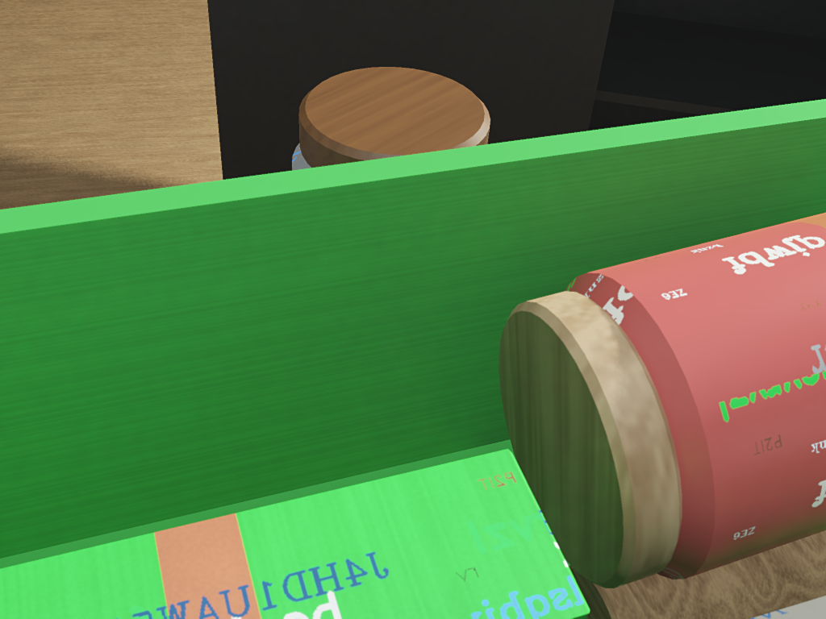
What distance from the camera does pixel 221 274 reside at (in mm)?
245

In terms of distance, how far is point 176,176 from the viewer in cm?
205.4

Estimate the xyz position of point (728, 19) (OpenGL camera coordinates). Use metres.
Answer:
(0.389, 0.358, -1.160)

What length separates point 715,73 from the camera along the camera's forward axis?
3.481 feet

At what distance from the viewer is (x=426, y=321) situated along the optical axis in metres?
0.281

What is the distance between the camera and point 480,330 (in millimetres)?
292

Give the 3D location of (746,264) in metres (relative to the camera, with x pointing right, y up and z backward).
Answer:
(0.082, 0.011, -0.230)

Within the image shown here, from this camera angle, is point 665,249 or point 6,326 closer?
point 6,326

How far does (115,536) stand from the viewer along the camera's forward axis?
0.963 feet

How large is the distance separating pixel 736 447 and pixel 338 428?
0.132 metres

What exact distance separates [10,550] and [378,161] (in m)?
0.163

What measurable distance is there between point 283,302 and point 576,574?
11.0 cm

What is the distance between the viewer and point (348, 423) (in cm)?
29.9

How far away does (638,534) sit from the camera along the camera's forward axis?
0.210 metres

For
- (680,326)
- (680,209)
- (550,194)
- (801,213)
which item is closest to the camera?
(680,326)

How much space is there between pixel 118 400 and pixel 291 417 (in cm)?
5.3

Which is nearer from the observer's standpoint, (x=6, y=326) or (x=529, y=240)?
(x=6, y=326)

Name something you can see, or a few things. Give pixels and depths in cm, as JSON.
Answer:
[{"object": "jar", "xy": [676, 405], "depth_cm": 20.9}]
